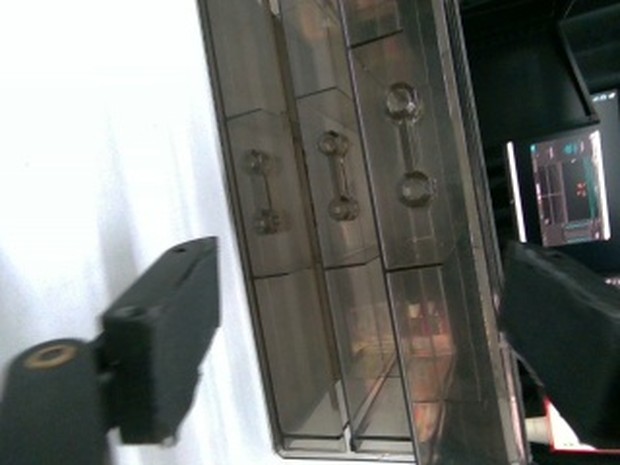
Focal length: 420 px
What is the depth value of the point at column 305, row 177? about 17.3cm
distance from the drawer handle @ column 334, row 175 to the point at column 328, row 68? about 4.3cm
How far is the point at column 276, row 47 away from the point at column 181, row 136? about 5.4cm
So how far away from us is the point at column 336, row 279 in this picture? about 17.2cm
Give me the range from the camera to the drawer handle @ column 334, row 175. about 16.4cm
